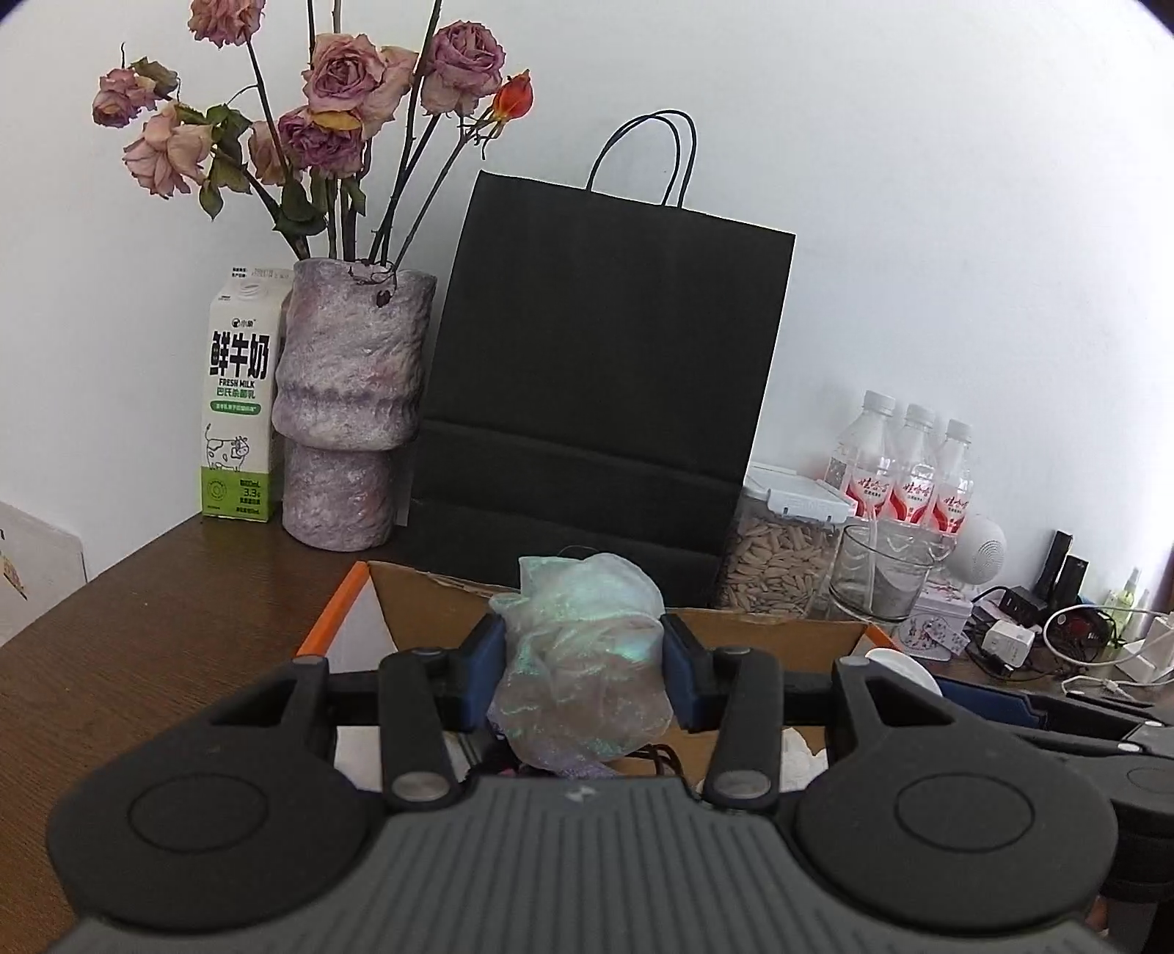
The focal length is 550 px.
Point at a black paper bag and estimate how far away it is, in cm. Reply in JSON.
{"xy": [605, 346], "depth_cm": 40.2}
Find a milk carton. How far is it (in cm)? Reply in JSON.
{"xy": [246, 329], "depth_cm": 40.1}
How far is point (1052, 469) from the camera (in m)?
0.544
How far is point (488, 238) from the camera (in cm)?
38.1
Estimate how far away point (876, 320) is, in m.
0.498
